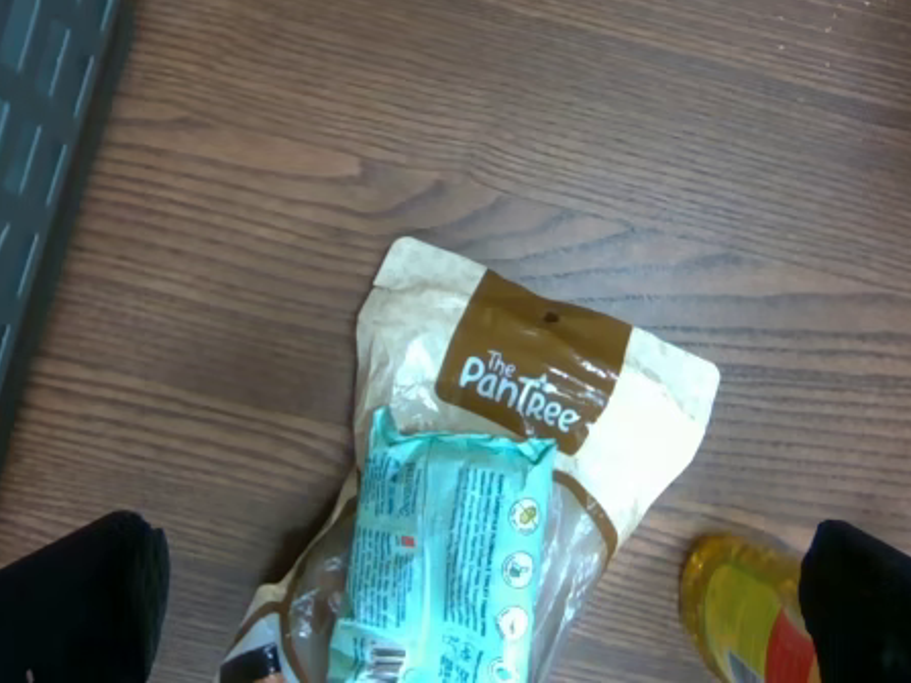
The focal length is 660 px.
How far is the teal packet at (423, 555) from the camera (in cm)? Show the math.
True size ≈ 7.2 cm
Endpoints: (352, 544), (543, 575)
Size in pixels = √((543 − 352)² + (575 − 544)²) = 193 px
Depth = focal length × true size ÷ size in pixels = 660 × 7.2 ÷ 193 = 24.6 cm
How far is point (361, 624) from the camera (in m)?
0.249
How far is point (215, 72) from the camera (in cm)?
30.7
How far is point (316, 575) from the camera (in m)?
0.261
